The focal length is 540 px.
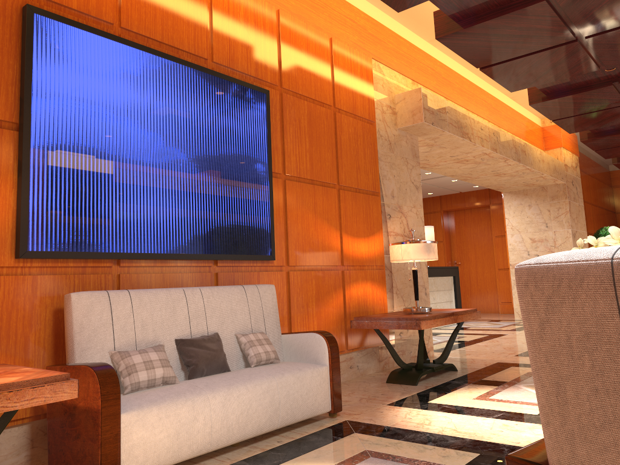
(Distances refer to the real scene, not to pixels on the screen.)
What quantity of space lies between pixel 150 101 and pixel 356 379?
3191mm

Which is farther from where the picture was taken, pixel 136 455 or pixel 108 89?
pixel 108 89

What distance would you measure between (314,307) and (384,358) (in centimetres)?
133

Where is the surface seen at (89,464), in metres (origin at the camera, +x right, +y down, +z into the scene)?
(-1.00, 1.15, 2.43)

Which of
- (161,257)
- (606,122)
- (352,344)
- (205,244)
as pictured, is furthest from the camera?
(606,122)

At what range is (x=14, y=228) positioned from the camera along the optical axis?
2.92 m

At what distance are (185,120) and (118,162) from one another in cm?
66

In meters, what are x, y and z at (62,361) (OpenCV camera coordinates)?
(-1.40, 0.85, 3.03)

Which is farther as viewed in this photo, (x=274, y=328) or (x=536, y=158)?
(x=536, y=158)

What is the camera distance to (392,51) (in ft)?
21.6

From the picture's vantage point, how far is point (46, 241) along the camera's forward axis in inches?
118

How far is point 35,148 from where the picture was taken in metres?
3.01

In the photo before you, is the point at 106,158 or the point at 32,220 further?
the point at 106,158

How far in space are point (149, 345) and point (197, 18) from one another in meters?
2.48

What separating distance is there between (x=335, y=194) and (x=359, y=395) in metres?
1.89

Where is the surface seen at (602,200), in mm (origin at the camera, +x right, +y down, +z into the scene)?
(8226, -291, 15106)

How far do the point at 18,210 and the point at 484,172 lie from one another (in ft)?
26.5

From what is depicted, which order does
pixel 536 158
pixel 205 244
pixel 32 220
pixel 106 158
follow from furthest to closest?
pixel 536 158
pixel 205 244
pixel 106 158
pixel 32 220

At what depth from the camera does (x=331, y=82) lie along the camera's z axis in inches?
215

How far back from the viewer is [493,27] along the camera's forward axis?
514cm

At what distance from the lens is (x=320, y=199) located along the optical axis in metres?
5.06

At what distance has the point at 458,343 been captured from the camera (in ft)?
24.9

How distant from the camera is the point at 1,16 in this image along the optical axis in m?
3.00
